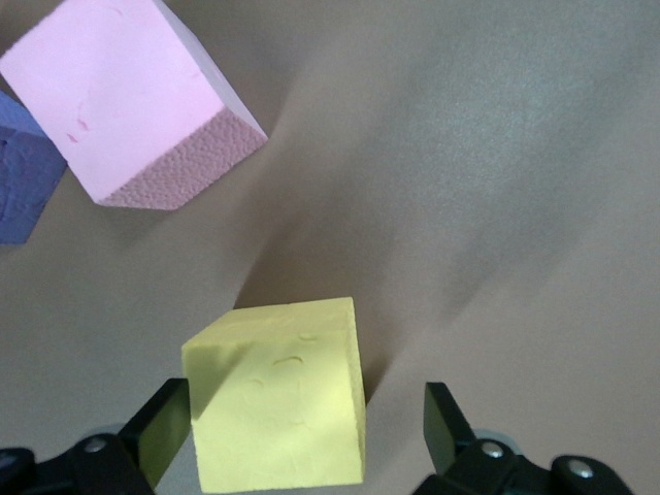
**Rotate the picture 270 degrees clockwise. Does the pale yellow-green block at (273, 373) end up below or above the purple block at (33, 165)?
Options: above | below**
above

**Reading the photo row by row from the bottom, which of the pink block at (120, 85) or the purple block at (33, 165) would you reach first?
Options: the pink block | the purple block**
the purple block

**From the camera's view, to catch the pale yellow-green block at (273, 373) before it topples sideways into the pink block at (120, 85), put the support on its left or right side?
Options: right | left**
left

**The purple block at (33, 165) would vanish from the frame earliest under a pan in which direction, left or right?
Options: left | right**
right

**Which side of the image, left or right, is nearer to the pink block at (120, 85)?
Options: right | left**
left

